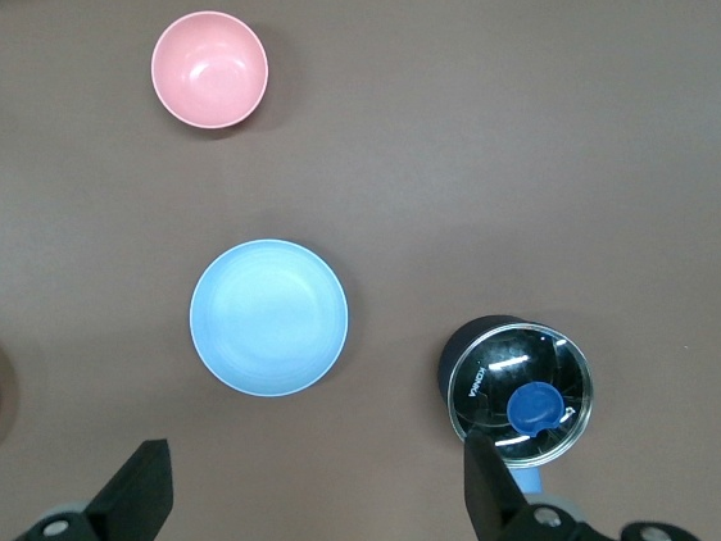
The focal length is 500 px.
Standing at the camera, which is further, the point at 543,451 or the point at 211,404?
the point at 211,404

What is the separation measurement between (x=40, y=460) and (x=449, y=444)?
1.823ft

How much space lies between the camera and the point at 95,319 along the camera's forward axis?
2.127ft

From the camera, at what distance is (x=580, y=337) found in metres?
0.67

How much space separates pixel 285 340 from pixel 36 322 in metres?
0.33

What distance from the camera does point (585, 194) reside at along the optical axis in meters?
0.66

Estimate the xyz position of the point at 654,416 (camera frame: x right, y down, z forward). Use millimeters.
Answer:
(403, 199, 683)

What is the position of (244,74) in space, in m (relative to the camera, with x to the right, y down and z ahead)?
(-0.146, -0.246, 0.617)

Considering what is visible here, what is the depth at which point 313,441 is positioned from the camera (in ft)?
2.21

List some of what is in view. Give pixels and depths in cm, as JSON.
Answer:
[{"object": "blue plate", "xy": [268, 317], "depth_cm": 65.1}]

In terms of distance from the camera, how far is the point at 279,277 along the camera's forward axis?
0.65m

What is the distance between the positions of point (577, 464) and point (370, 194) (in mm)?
467

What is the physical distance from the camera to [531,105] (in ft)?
2.11

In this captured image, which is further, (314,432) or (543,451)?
(314,432)

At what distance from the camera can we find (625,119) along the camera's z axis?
650 mm

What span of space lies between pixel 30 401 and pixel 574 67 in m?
0.84

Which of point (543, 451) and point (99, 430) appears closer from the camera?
point (543, 451)

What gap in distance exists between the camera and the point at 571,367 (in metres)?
0.59
